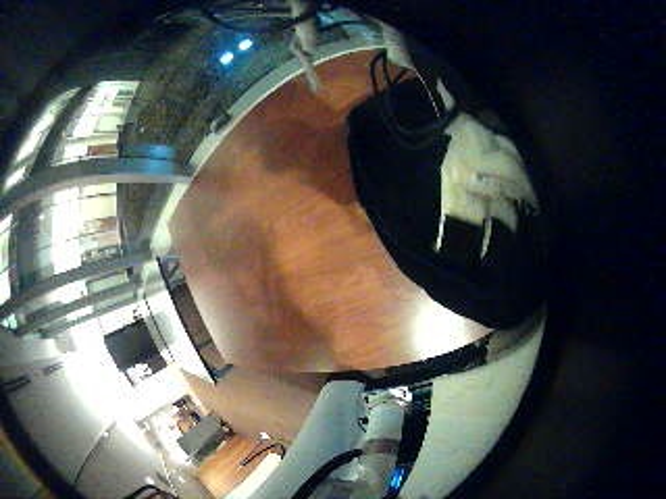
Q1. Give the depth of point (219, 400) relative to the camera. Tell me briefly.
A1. The range from the camera to point (219, 400) is 3119 millimetres.

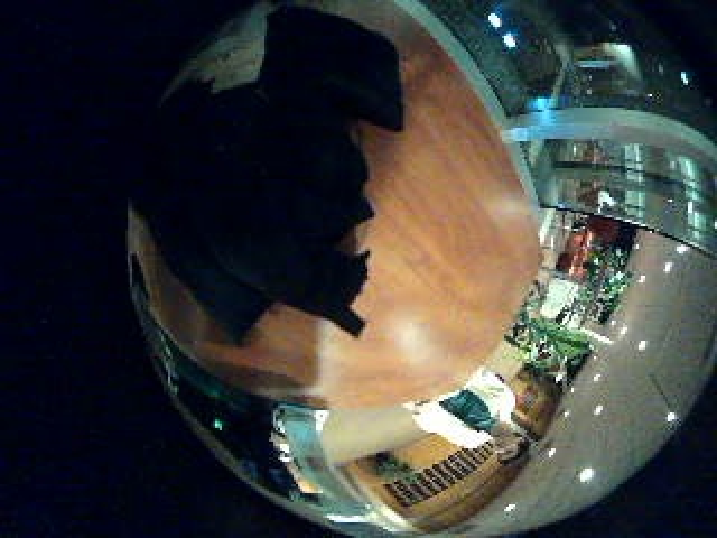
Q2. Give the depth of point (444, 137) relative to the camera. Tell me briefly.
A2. The range from the camera to point (444, 137) is 210 millimetres.

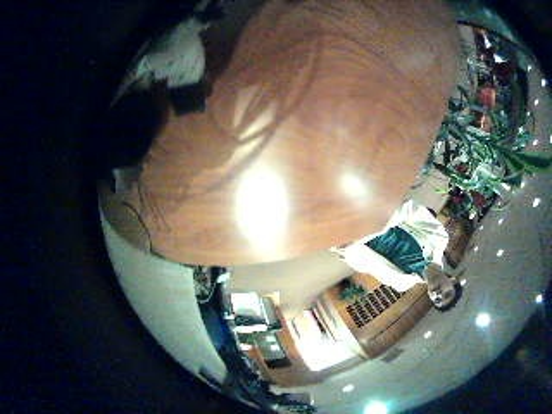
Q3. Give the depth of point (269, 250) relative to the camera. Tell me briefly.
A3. The range from the camera to point (269, 250) is 148 millimetres.

